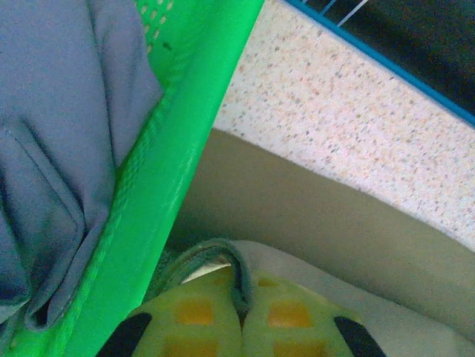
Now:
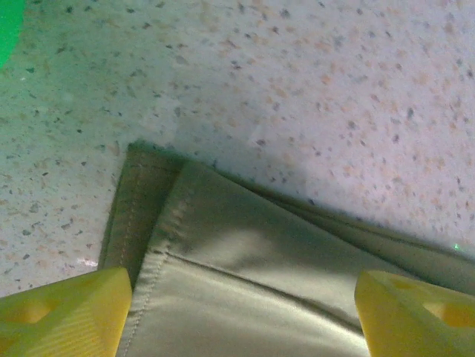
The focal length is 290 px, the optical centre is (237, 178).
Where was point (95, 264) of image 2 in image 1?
out of view
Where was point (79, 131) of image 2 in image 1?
out of view
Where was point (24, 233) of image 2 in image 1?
out of view
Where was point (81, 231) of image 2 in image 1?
out of view
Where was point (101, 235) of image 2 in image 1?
out of view
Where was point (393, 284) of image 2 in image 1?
on the gripper
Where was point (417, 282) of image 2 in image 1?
on the gripper
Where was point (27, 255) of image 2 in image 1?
out of view
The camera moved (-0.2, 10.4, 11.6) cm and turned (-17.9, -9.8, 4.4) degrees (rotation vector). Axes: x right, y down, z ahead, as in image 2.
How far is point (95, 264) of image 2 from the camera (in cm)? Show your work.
Match in image 1: out of view, so can't triangulate
Estimated depth ≈ 12.7 cm
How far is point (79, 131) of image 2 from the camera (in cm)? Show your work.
Match in image 1: out of view, so can't triangulate
Estimated depth ≈ 11.2 cm
